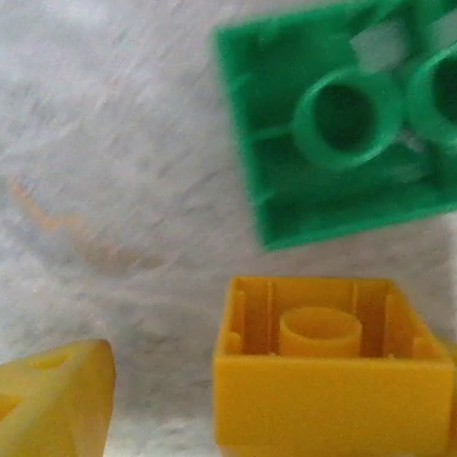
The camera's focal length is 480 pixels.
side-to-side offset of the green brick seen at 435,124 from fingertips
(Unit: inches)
1.0 in right to line up with the green brick seen at 435,124.
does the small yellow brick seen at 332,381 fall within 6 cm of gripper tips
yes
